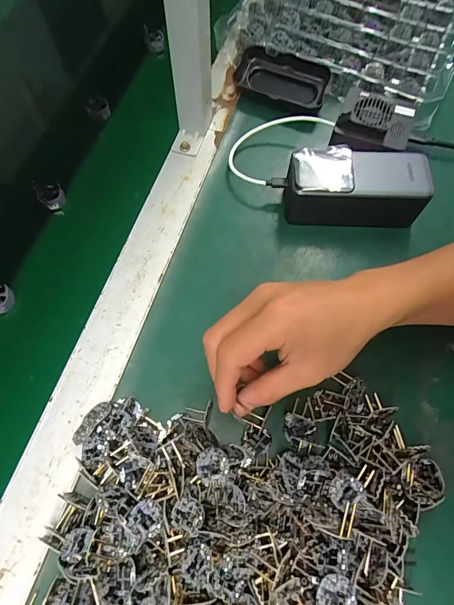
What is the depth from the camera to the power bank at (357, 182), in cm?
37.0
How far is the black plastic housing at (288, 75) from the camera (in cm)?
44.8
